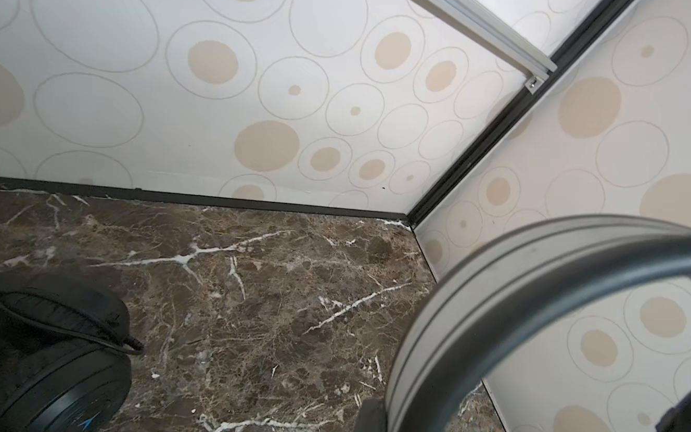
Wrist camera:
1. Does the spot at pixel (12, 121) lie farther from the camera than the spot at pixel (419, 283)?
no
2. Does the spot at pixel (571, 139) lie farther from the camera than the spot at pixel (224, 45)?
yes
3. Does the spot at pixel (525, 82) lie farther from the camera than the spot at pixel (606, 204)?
yes
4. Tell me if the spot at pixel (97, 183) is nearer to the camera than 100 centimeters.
yes
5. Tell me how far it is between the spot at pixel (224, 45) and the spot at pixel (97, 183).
27.1 centimeters
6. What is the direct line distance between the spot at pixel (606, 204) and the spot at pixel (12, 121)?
84.2 centimeters
